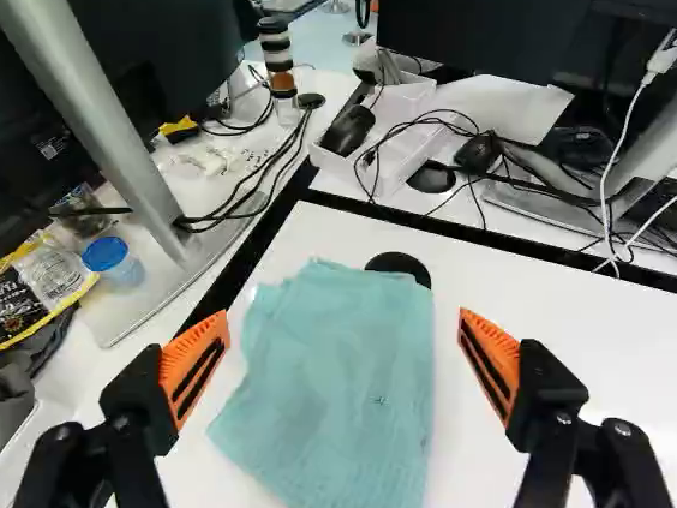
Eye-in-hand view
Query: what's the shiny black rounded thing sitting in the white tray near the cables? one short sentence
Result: It looks like a black computer mouse.
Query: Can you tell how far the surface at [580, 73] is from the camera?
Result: Somewhere near 36.6 centimeters.
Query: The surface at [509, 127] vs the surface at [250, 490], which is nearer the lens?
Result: The surface at [250, 490], it seems.
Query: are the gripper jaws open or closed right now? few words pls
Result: Open, on both grippers.
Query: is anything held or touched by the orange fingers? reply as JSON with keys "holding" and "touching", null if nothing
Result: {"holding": null, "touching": null}
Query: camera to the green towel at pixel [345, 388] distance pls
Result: 27.5 centimeters or so.
